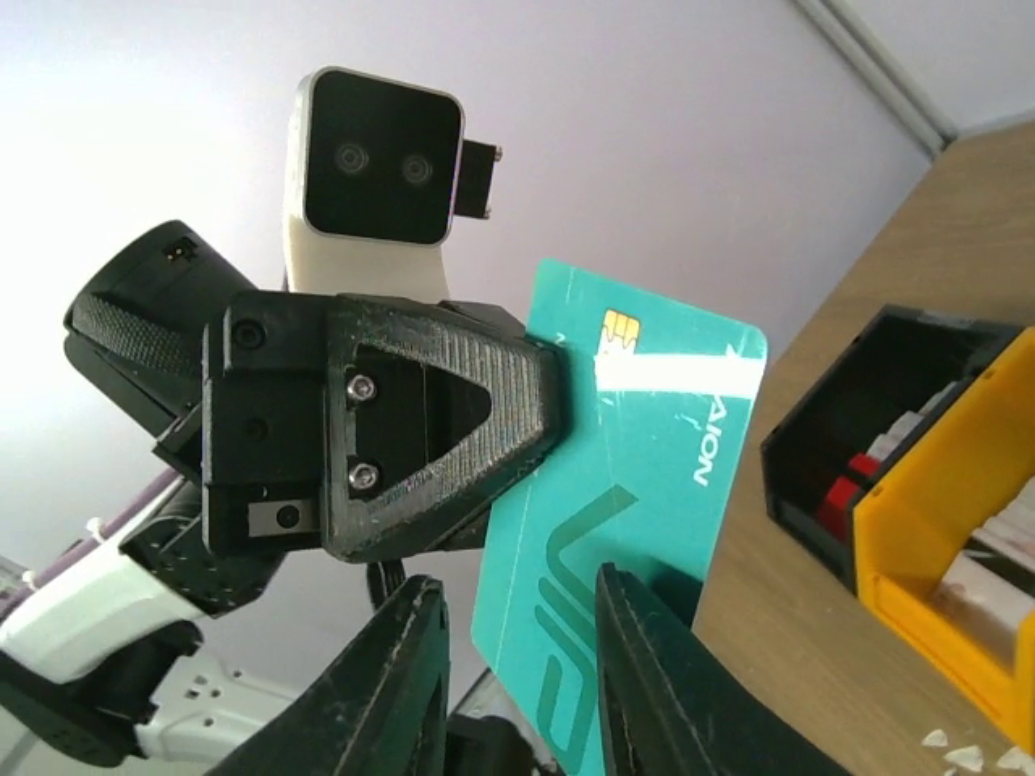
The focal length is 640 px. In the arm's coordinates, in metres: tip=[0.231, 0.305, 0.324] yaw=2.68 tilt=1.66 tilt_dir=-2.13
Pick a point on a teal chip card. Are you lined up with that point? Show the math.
Teal chip card: at (649, 535)
Where the gripper would land if lowered straight down: below the image
Offset right in the image: about 0.021 m
Offset up in the image: about 0.004 m
Image right, in the arm's axes = (cos(yaw), sin(yaw)) = (cos(2.68), sin(2.68)) = (-0.895, 0.445)
Image up, in the arm's axes = (-sin(yaw), cos(yaw)) = (-0.445, -0.895)
Move = offset right * image right + offset up * image up = 0.021 * (-0.895, 0.445) + 0.004 * (-0.445, -0.895) = (-0.021, 0.006) m
New position = tip + move = (0.231, 0.305) + (-0.021, 0.006) = (0.210, 0.311) m
Distance to move = sqrt((-0.021)^2 + 0.006^2) = 0.022 m
Lined up (within 0.02 m)? 0.022 >= 0.02, so no
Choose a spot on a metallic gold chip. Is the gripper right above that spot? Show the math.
Metallic gold chip: at (620, 330)
Where the gripper would land if lowered straight down: below the image
Offset right in the image: about 0.039 m
Offset up in the image: about 0.016 m
Image right, in the arm's axes = (cos(yaw), sin(yaw)) = (cos(2.68), sin(2.68)) = (-0.895, 0.445)
Image up, in the arm's axes = (-sin(yaw), cos(yaw)) = (-0.445, -0.895)
Move = offset right * image right + offset up * image up = 0.039 * (-0.895, 0.445) + 0.016 * (-0.445, -0.895) = (-0.042, 0.003) m
New position = tip + move = (0.231, 0.305) + (-0.042, 0.003) = (0.189, 0.308) m
Distance to move = sqrt((-0.042)^2 + 0.003^2) = 0.042 m
Lined up (within 0.02 m)? 0.042 >= 0.02, so no
